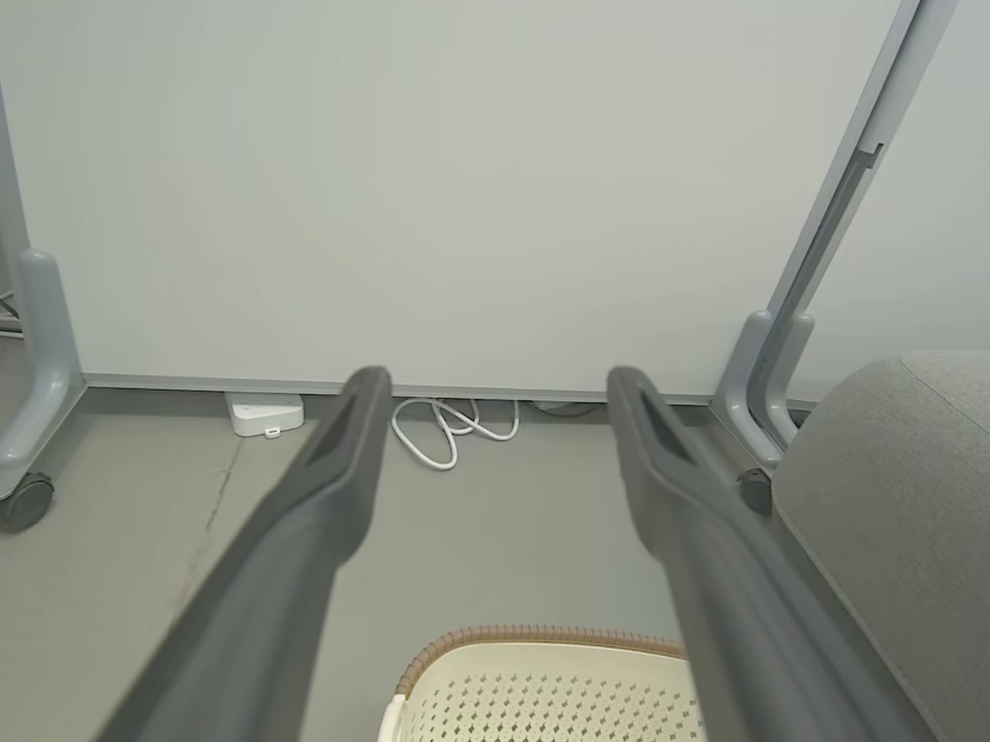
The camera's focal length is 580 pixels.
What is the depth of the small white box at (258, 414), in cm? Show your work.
Physical size ≈ 9.4 cm
Endpoints: (229, 414), (302, 416)
Apparent size = √((302 - 229)² + (416 - 414)²) = 73 px
Depth = focal length × physical size / apparent size = 580 × 9.4 / 73 = 74.7 cm
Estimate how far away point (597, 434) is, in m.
0.924
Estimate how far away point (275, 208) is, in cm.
65.5
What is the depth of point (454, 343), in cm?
79.8
